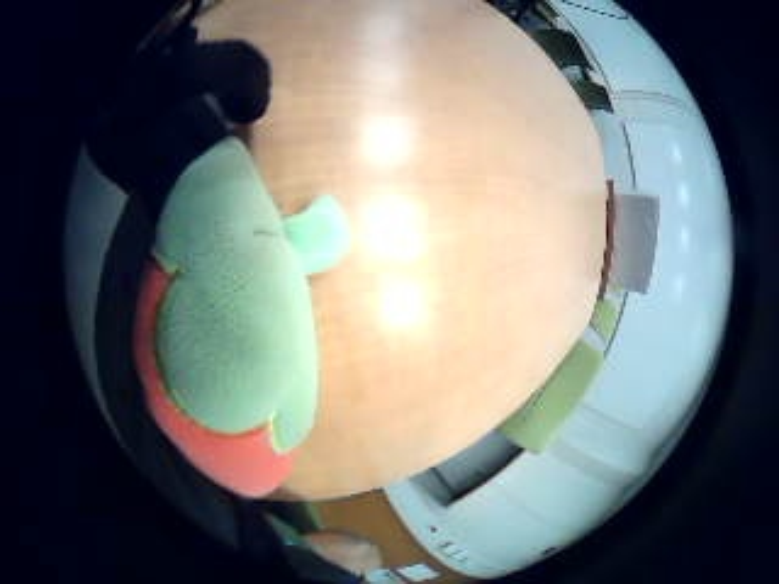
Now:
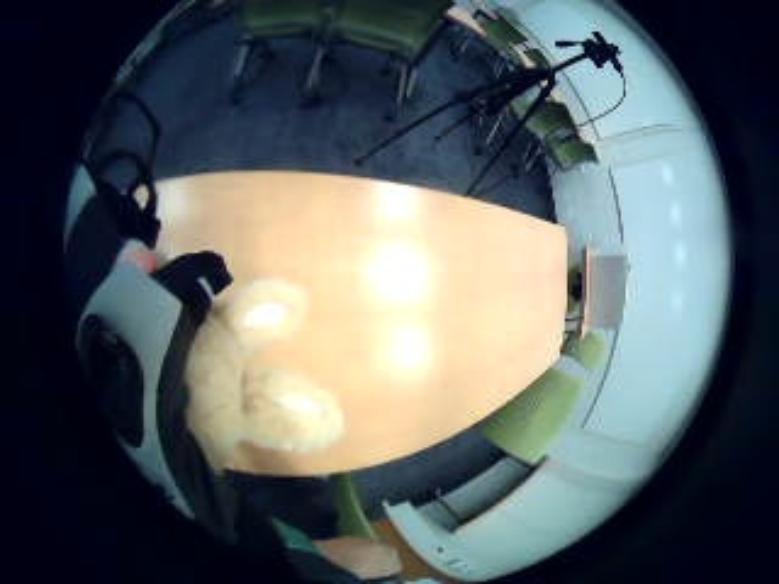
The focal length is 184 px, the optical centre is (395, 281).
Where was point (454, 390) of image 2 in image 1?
[418, 406]
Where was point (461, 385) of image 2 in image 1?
[447, 387]
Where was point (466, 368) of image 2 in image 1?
[468, 324]
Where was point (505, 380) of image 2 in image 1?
[548, 354]
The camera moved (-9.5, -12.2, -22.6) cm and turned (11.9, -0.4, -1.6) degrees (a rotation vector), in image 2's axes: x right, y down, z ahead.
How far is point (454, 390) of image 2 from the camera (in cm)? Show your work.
Match in image 1: (418, 406)
Lens distortion: too large to triangulate
Depth: about 28.8 cm
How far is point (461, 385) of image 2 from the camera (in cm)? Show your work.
Match in image 1: (447, 387)
Lens distortion: too large to triangulate
Depth: about 29.4 cm
